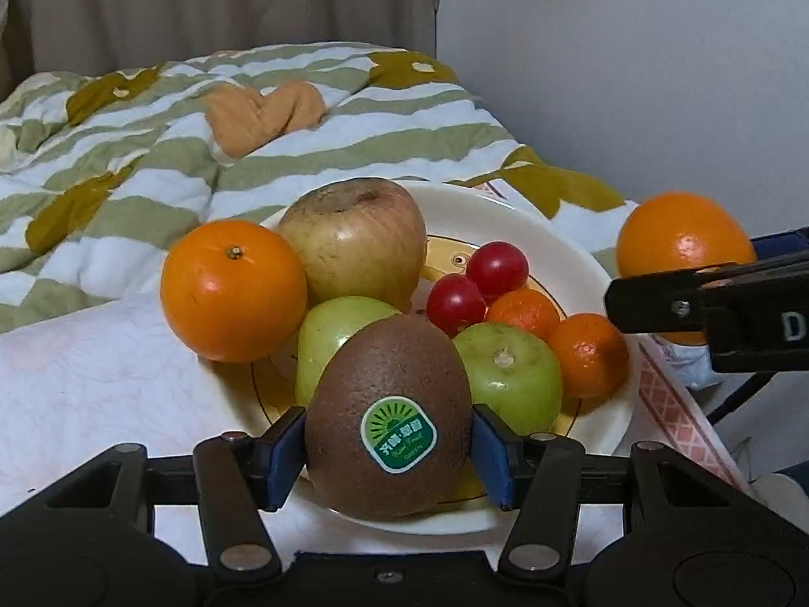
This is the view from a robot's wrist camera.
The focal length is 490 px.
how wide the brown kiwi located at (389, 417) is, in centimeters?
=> 4.7 centimeters
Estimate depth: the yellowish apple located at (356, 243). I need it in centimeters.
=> 20.1 centimeters
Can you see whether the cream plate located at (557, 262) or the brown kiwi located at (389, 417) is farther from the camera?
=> The cream plate
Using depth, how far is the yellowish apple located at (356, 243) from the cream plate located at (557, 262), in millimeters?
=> 121 millimeters
